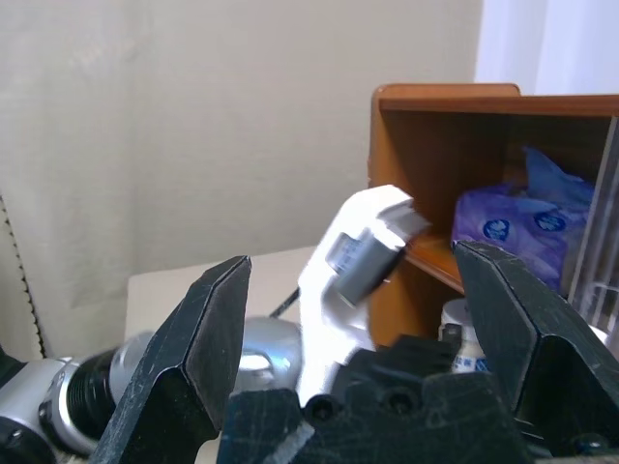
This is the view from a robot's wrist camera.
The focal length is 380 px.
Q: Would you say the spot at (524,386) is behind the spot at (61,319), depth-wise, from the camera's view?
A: No.
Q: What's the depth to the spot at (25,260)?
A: The depth of the spot at (25,260) is 0.697 m.
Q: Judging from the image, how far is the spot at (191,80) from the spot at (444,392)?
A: The straight-line distance between the spot at (191,80) and the spot at (444,392) is 0.738 m.
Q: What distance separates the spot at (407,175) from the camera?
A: Measured from the camera, the spot at (407,175) is 0.413 m away.
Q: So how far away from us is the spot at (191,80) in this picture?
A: From the viewpoint of this photo, the spot at (191,80) is 0.689 m away.
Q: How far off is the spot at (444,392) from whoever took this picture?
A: In this image, the depth of the spot at (444,392) is roughly 0.062 m.
